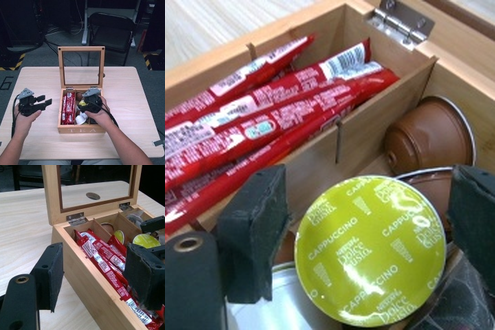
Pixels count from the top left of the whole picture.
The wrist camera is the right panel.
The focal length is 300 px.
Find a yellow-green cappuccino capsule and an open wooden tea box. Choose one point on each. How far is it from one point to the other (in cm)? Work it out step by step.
Yellow-green cappuccino capsule: pixel (370, 256), depth: about 10.0 cm
Open wooden tea box: pixel (480, 93), depth: about 14.8 cm
Offset across the image: about 8.9 cm
Depth offset = 14.8 - 10.0 = 4.8 cm
Straight-line distance = sqrt(offset across the image^2 + depth offset^2) = sqrt(8.9^2 + 4.8^2) = 10.1 cm
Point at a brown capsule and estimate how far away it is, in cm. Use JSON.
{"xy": [428, 134], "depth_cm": 15.4}
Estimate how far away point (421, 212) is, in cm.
9.8
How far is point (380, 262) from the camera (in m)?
0.098
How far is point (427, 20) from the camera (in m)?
0.166
